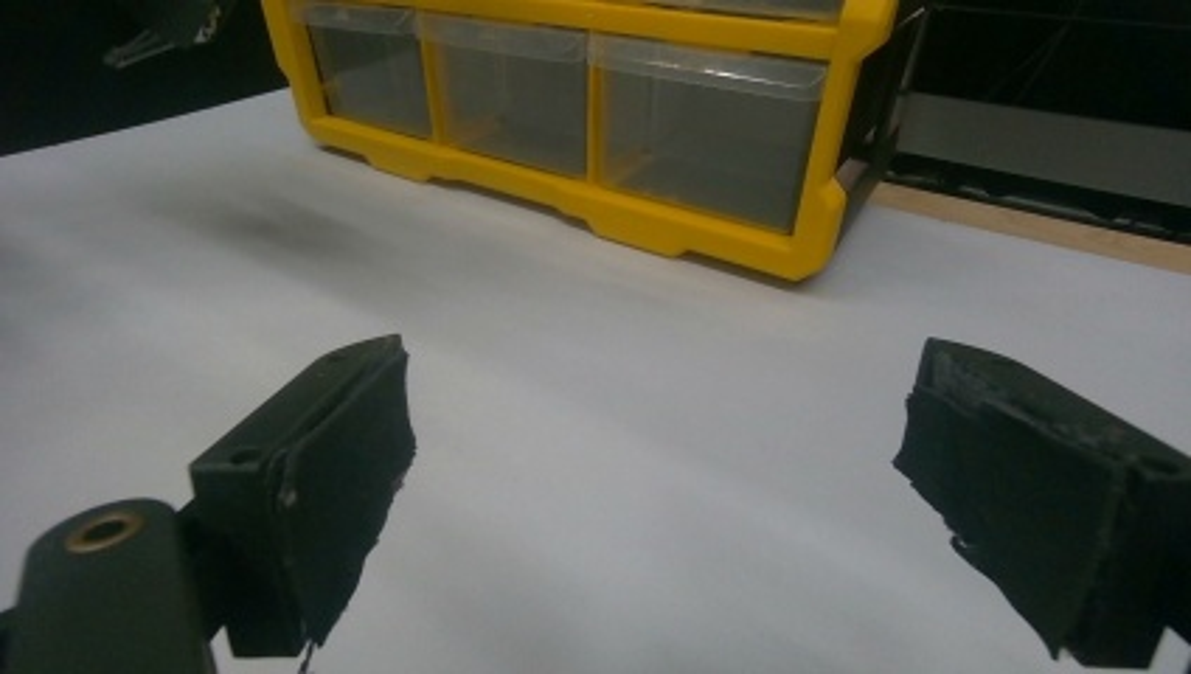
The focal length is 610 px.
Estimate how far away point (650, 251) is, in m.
0.336
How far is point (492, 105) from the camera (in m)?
0.361
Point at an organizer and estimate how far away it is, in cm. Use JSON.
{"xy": [681, 122], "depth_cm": 30.0}
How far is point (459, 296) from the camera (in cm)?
30.0
